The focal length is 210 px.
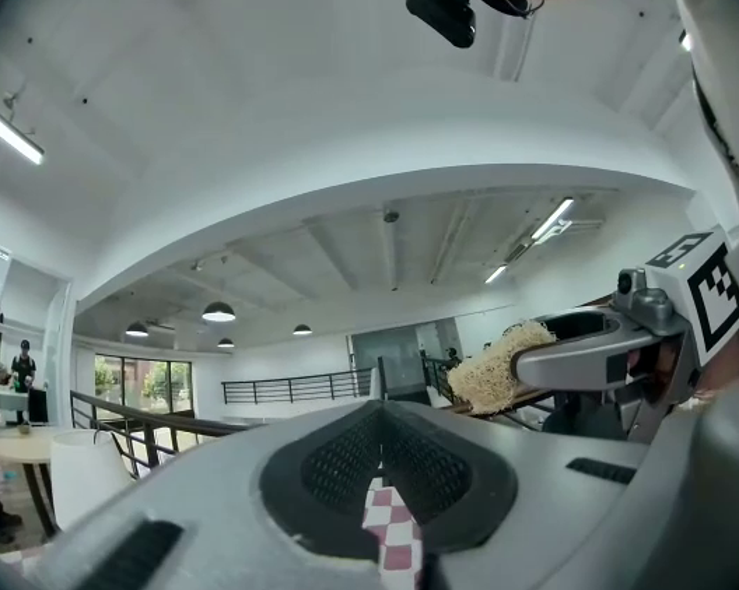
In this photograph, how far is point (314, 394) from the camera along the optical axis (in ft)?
19.699

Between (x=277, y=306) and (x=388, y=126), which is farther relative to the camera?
(x=277, y=306)

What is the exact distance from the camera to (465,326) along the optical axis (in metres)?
6.107

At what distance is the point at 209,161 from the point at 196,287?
12.551 ft

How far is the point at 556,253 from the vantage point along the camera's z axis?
4.221 metres

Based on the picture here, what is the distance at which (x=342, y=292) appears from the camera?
6.559 m

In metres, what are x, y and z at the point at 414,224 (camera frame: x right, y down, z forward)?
(0.872, -1.372, 3.921)

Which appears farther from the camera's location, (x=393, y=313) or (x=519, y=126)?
(x=393, y=313)

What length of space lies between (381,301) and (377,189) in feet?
17.749

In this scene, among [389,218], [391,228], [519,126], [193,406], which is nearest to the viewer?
[519,126]

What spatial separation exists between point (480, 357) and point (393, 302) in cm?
631.9

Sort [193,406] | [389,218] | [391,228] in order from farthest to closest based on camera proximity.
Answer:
1. [193,406]
2. [391,228]
3. [389,218]

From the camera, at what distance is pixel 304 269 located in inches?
191.52

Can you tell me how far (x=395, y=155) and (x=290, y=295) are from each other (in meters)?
5.436

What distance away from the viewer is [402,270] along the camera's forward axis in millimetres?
5680

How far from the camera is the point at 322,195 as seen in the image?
3.640 feet

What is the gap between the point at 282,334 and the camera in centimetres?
637.0

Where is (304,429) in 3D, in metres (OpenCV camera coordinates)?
(-0.025, 0.051, 0.070)

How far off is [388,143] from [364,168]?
0.838 ft

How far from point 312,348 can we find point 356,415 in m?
6.675

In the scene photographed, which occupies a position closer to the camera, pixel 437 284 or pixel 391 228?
pixel 391 228

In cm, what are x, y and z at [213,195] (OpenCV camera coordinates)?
(-111.8, -71.5, 124.5)

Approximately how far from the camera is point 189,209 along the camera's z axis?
1.256 metres
